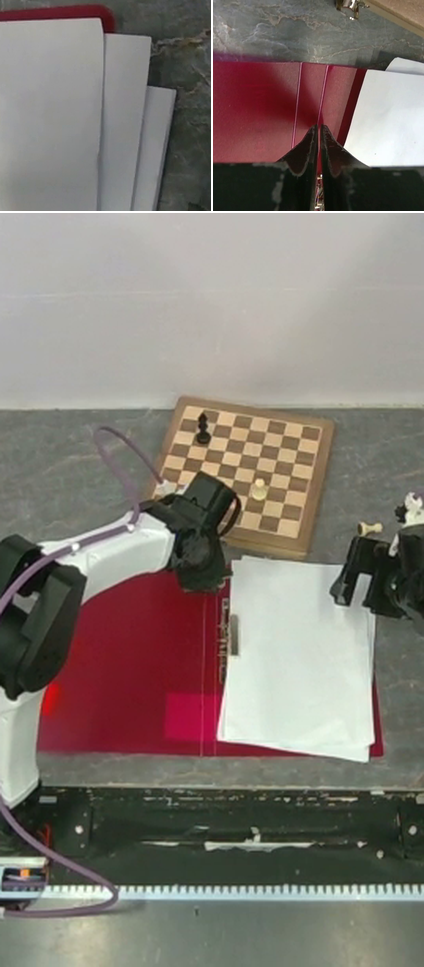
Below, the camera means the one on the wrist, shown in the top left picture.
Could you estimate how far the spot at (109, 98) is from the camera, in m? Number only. 0.160
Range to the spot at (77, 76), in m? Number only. 0.162
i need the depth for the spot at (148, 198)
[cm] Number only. 15.7
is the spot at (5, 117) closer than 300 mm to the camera Yes.
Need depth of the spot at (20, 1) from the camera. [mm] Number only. 167
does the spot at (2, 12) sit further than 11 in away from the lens No.
